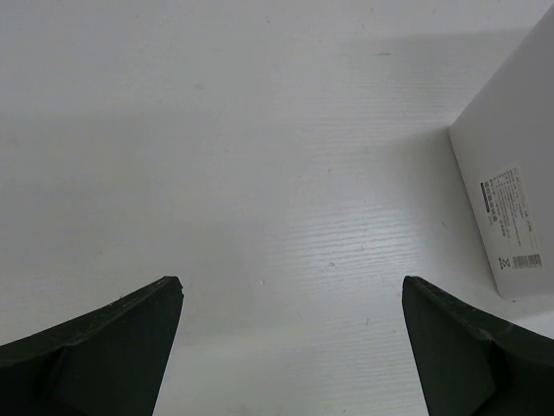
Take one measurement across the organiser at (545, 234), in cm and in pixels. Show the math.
Actual size ≈ 15.1 cm
Edges: (533, 29), (533, 293)
Size in pixels = 293 - 29 = 264 px
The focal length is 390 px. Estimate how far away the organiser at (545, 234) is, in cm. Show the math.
Depth = focal length · actual size / size in pixels = 390 · 15.1 / 264 = 22.3 cm
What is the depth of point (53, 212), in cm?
24.8
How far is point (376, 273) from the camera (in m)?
0.266
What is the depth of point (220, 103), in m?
0.280
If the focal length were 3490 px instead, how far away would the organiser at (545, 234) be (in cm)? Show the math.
Depth = focal length · actual size / size in pixels = 3490 · 15.1 / 264 = 199.6 cm
